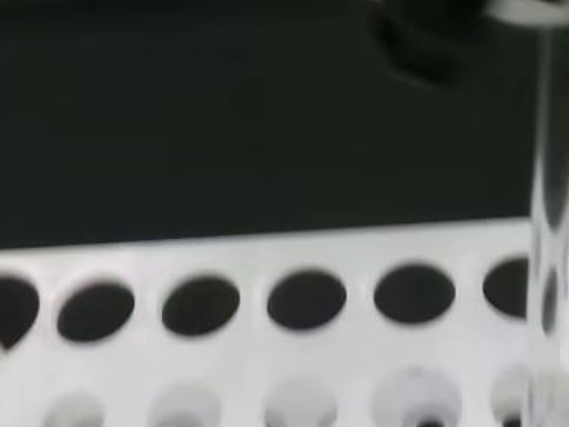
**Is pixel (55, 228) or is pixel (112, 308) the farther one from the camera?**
Pixel (55, 228).

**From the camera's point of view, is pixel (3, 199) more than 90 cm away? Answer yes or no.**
No.

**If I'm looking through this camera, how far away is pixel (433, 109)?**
39.8 cm.

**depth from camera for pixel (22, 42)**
46.9 cm.

